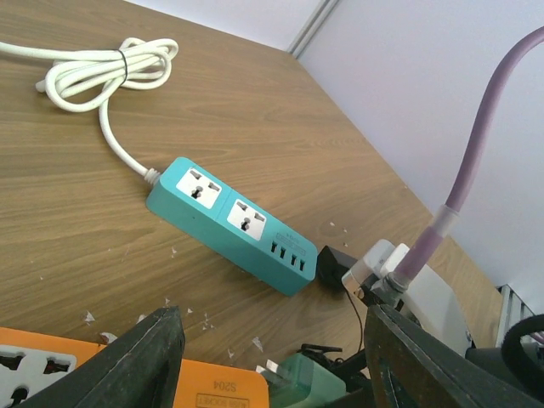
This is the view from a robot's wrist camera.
Estimate the distance that separates the plug at pixel (299, 382) and the teal power strip at pixel (193, 200). Use meters.
Answer: Around 0.155 metres
What does the teal power strip at pixel (193, 200) measure across (meters)?
Answer: Around 0.056 metres
Which lies at the greater depth: the teal power strip at pixel (193, 200) or the plug at pixel (299, 382)?
Answer: The teal power strip
